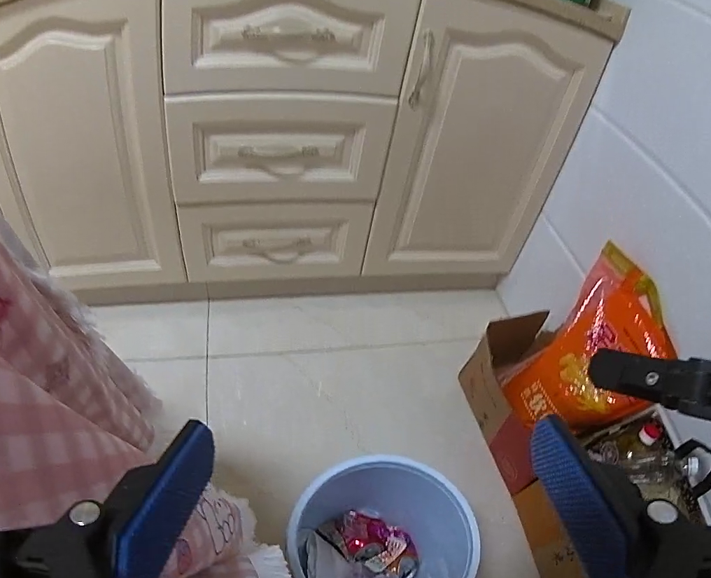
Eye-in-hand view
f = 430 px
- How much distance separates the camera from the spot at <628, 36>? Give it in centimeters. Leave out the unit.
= 60.7
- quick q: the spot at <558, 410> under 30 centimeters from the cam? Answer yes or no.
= No.
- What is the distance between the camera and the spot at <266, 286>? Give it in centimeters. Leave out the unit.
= 101.3
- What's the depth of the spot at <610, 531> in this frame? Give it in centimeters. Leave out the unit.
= 6.3
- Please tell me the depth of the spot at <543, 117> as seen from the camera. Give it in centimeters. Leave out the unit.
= 77.0
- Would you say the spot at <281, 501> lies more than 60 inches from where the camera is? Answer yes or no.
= No.
